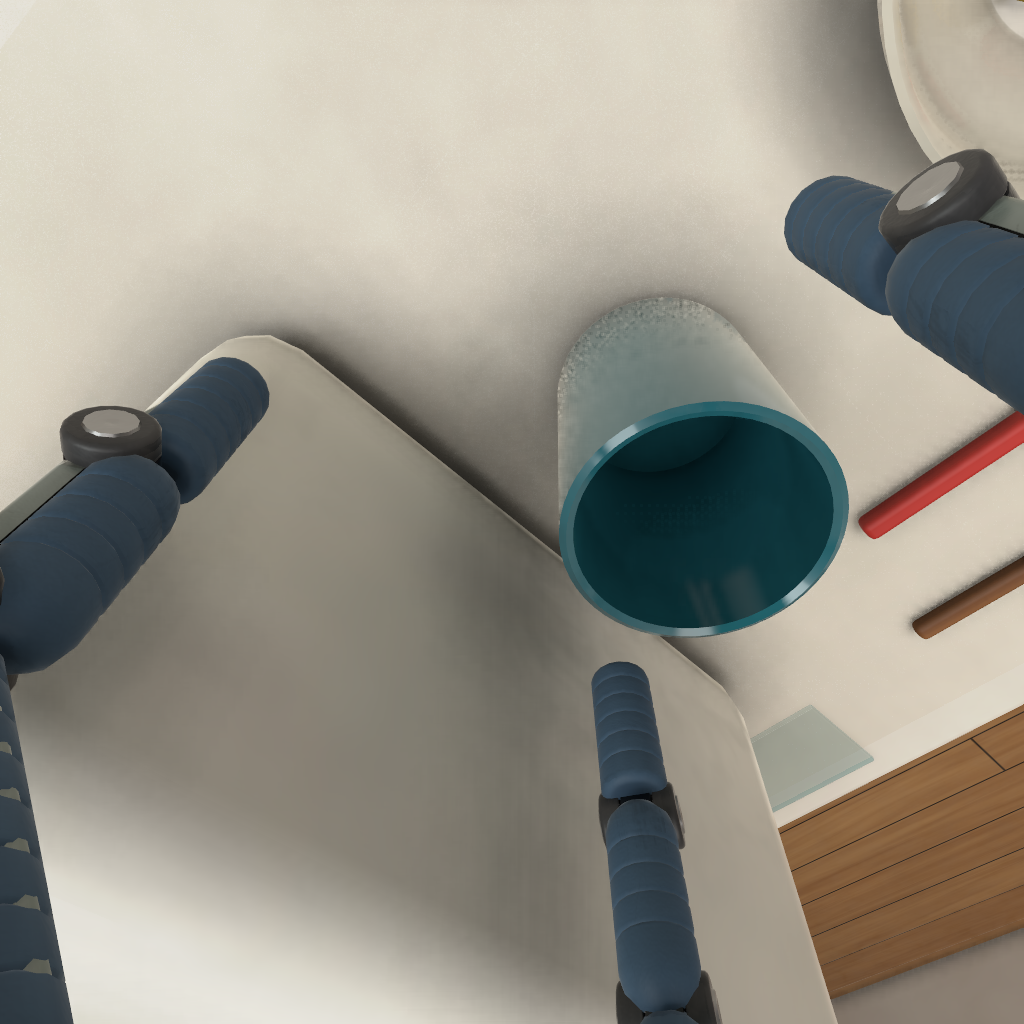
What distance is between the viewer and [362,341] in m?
0.280

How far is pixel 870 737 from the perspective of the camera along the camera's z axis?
1.292ft

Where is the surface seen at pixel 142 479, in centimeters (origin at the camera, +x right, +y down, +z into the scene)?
(-5.8, -0.5, 11.3)

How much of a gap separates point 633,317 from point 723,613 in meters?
0.105

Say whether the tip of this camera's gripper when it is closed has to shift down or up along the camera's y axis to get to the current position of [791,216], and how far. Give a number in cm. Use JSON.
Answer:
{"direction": "up", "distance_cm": 4.2}

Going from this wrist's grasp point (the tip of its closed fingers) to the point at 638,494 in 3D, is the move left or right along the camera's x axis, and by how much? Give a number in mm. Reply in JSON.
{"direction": "right", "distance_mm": 40}

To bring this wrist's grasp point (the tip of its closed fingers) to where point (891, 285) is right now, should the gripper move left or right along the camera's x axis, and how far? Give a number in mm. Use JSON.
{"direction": "right", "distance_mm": 41}

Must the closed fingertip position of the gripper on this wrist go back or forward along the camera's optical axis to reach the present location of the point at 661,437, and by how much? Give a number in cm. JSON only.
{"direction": "forward", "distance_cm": 12.6}

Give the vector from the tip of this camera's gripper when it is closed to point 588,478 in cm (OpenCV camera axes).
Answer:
(1.1, 0.3, 2.8)

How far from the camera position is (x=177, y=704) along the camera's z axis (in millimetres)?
141

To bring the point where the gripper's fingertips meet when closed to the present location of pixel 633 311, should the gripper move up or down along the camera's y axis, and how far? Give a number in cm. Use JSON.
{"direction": "up", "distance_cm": 5.9}

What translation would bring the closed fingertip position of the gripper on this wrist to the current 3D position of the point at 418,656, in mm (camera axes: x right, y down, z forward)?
(-36, 52, 35)

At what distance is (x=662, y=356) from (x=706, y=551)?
74 millimetres

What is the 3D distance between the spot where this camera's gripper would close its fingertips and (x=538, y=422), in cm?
13.3

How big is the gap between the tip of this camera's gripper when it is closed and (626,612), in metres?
0.075

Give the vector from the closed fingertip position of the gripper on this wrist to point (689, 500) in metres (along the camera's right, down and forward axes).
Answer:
(0.059, 0.008, 0.112)

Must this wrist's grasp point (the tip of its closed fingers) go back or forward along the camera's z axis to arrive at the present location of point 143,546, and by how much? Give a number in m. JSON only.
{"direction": "back", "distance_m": 0.057}

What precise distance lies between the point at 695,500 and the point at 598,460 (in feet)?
0.323

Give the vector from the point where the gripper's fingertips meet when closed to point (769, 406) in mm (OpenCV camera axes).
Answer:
(56, -15, 18)

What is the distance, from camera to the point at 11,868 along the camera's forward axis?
6.4cm
